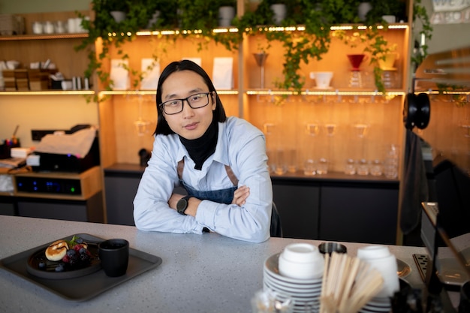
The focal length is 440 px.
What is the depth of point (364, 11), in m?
3.463
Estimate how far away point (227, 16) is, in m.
3.660
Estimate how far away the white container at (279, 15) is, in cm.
351.8
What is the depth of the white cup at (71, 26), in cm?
399.0
